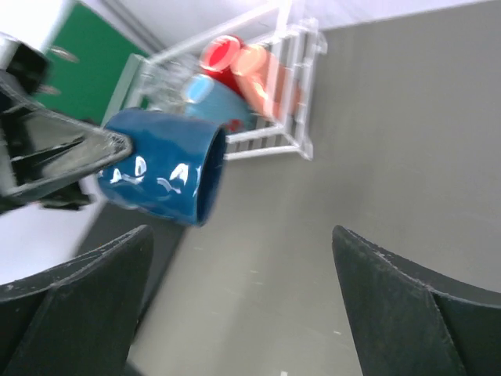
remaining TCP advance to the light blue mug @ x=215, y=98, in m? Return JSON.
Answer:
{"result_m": 0.338}
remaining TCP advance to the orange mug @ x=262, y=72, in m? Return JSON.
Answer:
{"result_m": 0.322}
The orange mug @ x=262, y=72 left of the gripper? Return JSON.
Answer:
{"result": false}
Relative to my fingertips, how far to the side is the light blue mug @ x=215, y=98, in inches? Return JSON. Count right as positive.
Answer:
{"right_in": -2.0}
